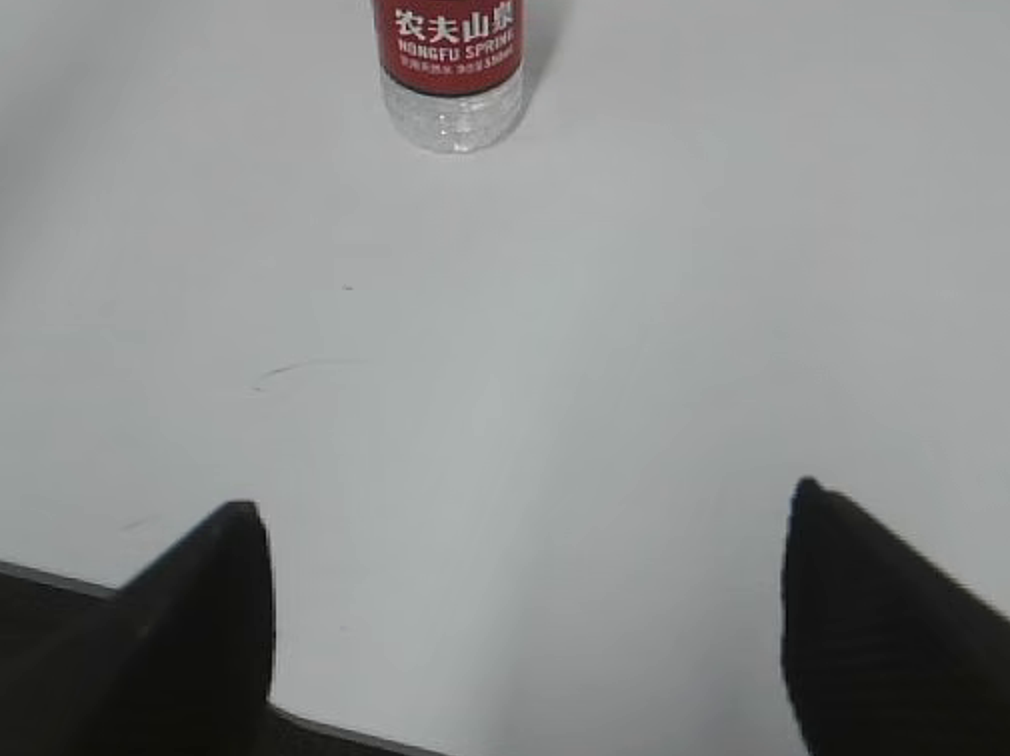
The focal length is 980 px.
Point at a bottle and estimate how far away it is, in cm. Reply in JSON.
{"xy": [449, 31], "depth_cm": 41.3}
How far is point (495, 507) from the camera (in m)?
0.37
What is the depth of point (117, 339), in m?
0.40
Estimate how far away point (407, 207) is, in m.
0.45
